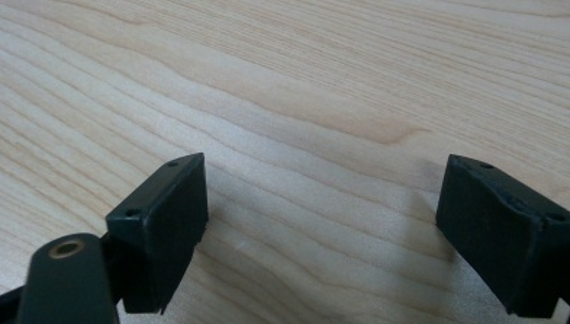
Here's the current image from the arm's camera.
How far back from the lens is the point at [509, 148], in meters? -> Roughly 0.115 meters from the viewpoint.
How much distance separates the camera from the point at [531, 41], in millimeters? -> Around 139 millimeters.
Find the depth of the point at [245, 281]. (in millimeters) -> The point at [245, 281] sits about 98 millimeters away.
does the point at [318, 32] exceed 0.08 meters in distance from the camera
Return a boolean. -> true
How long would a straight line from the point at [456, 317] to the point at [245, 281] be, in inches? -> roughly 2.5 inches
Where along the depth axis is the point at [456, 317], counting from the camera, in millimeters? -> About 91 millimeters.
